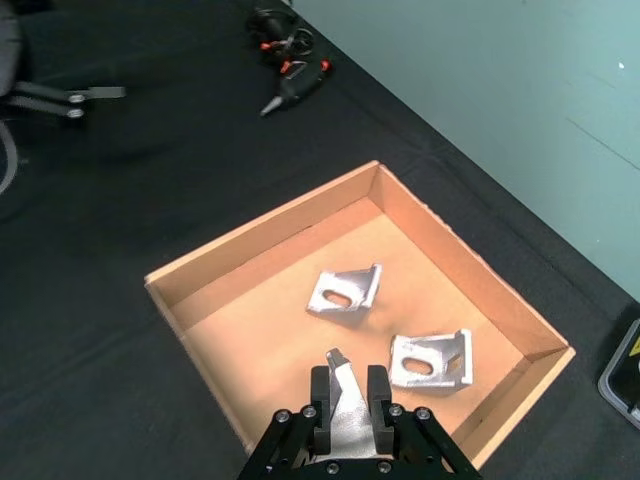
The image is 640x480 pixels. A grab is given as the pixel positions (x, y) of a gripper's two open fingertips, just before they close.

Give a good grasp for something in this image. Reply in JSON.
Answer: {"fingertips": [[332, 346], [363, 256]]}

